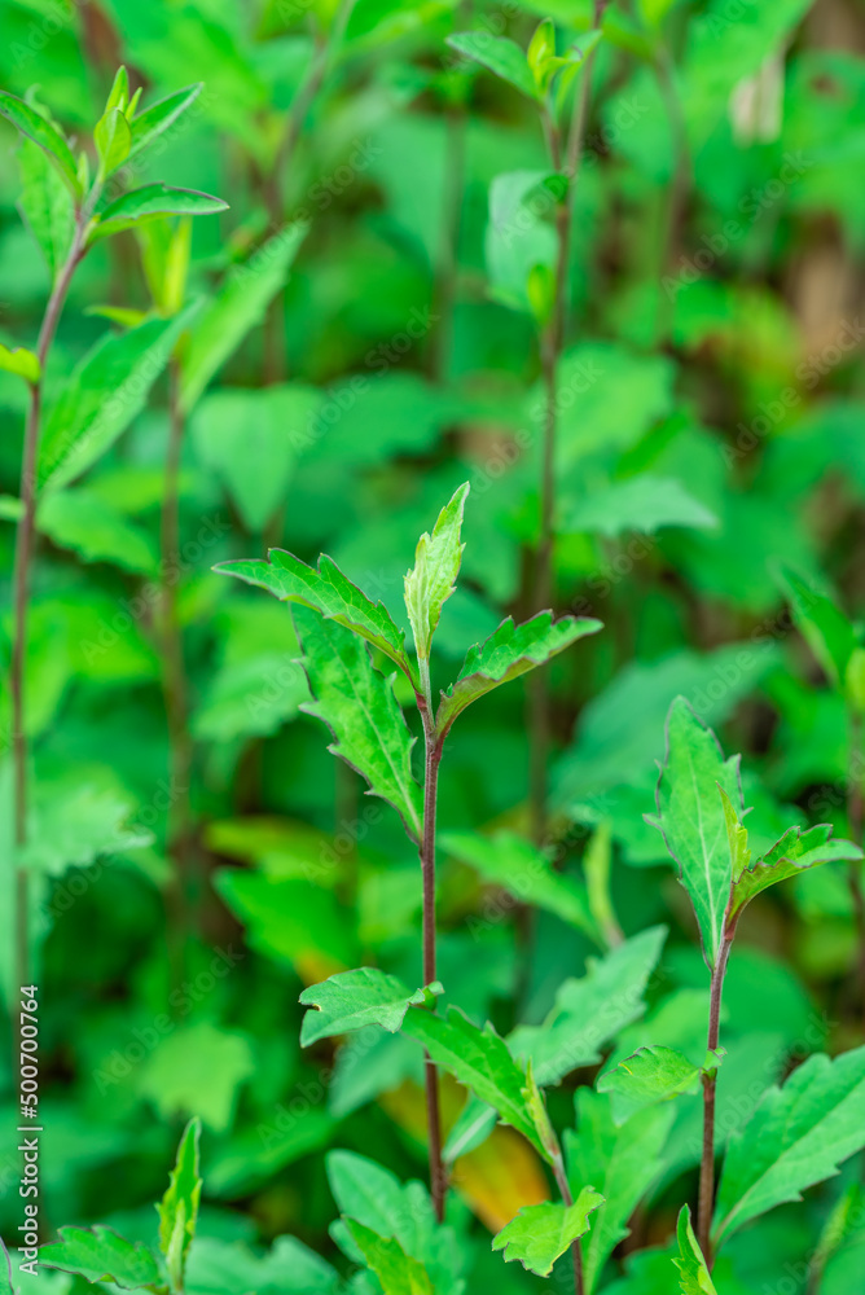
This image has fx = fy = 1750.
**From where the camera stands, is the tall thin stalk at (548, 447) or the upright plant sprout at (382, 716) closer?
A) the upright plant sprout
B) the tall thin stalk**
A

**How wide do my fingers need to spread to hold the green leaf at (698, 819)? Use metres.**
0.024 metres

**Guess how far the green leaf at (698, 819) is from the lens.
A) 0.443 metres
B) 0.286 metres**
A

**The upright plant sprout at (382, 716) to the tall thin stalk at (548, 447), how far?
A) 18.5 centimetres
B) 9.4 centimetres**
A

